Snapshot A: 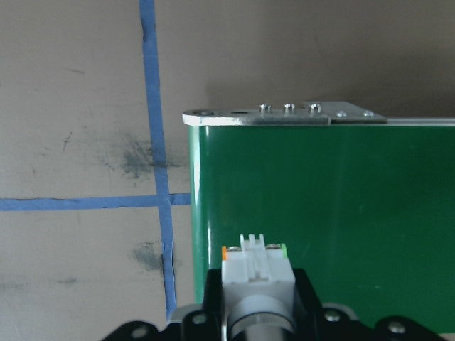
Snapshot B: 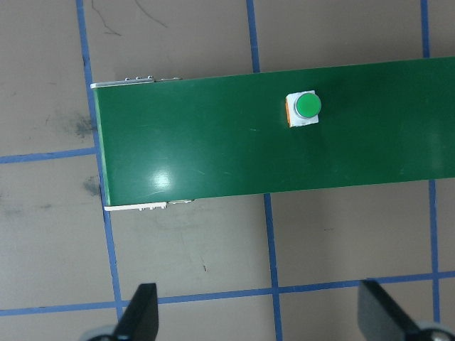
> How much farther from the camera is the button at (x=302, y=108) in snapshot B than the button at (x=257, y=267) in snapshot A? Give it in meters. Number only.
0.227
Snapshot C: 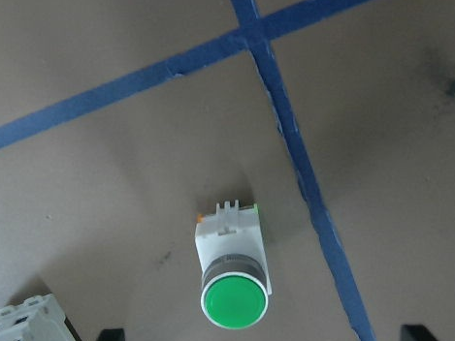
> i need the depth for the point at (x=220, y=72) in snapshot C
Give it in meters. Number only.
0.201
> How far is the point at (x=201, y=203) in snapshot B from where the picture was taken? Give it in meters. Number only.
0.490
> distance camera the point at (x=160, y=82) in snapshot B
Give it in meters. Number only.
0.407
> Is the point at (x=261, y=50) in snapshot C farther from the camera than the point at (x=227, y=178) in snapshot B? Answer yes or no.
no
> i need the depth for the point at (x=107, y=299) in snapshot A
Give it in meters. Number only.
0.301
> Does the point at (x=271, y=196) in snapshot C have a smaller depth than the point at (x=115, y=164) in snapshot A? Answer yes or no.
yes
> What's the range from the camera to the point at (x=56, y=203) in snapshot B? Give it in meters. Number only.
0.494
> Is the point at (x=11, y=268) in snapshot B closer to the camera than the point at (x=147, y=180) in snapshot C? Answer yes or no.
no
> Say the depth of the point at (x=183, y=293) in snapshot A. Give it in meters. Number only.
0.301
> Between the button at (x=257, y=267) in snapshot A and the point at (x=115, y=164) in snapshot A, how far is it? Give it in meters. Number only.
0.164
